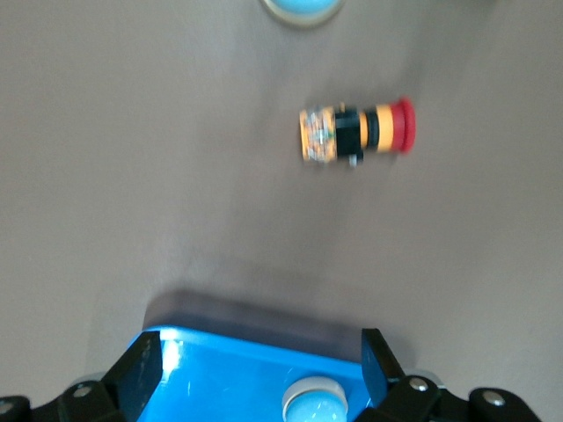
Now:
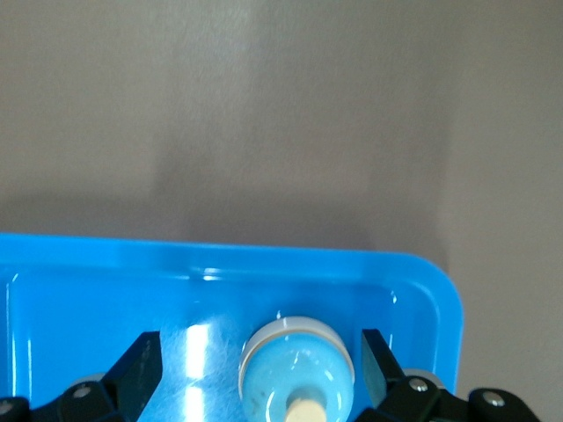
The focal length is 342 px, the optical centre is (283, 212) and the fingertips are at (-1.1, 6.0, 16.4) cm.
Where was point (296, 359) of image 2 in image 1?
[318, 406]
